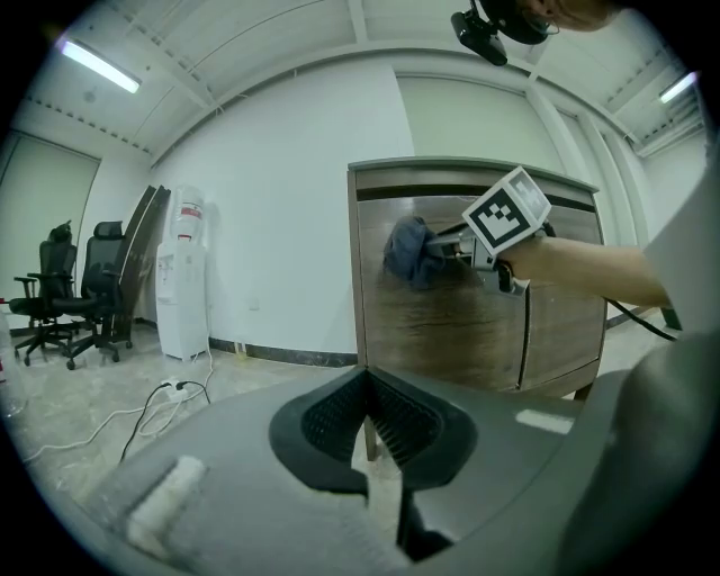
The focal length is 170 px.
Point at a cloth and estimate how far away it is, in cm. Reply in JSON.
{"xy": [408, 251], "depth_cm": 27.5}
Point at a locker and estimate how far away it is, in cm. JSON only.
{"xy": [451, 327], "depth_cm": 31.0}
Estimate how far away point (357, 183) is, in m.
0.334
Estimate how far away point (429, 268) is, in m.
0.289
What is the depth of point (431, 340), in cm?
31.6
